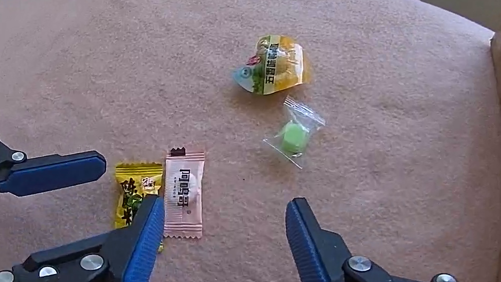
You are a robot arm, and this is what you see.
<question>To widen the gap between the yellow candy wrapper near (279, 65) and the pale pink candy packet near (182, 165) by nudging only the pale pink candy packet near (182, 165), which side of the pale pink candy packet near (182, 165) do you touch, left or right, in the camera's view?</question>
<answer>right</answer>
<question>If the arm adds an item to the right end of the row formed by the pale pink candy packet near (182, 165) and the yellow candy wrapper, which one does it go next to, the pale pink candy packet near (182, 165) or the yellow candy wrapper?</question>
<answer>the yellow candy wrapper</answer>
